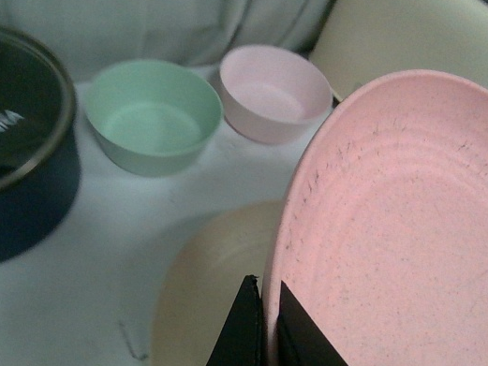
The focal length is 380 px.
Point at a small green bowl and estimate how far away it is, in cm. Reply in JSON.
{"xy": [154, 115], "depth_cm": 37.0}
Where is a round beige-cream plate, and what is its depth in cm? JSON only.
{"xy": [213, 299], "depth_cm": 26.8}
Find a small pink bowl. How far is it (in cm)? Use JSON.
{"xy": [274, 94], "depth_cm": 43.6}
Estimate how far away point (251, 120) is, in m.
0.360
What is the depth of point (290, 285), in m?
0.118
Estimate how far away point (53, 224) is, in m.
0.282
